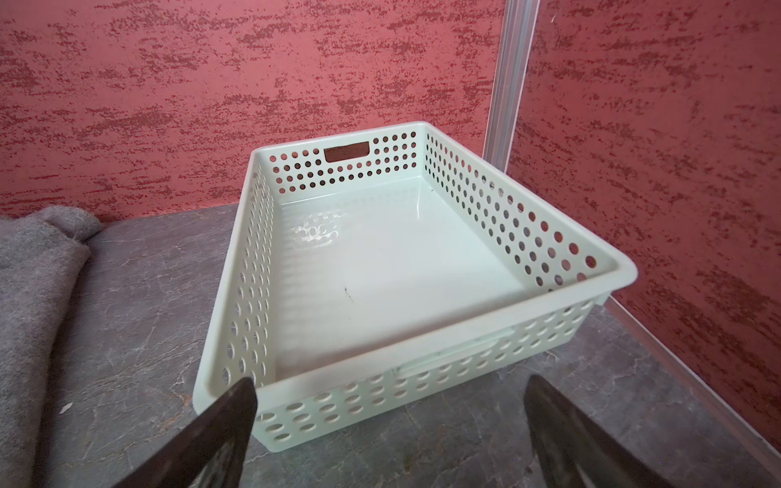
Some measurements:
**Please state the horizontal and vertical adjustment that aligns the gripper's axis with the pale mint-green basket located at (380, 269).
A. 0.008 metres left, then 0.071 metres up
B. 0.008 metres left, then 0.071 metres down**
B.

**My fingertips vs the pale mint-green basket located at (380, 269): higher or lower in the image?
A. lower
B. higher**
A.

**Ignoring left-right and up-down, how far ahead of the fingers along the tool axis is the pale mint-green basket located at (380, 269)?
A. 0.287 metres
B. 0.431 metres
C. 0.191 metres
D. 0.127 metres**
C.

